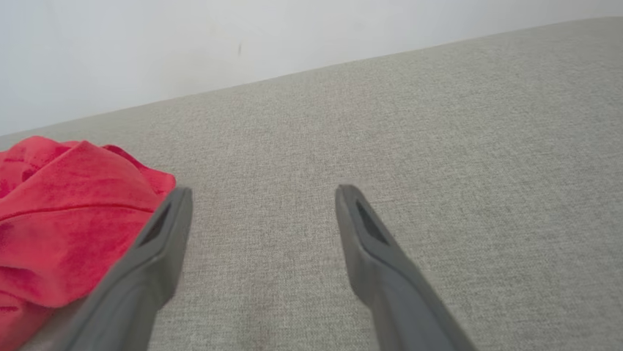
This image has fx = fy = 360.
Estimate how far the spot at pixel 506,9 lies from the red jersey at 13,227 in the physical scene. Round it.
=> 0.62 metres.
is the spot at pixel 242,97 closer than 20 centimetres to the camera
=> No.
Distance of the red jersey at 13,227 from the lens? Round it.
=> 0.14 metres.
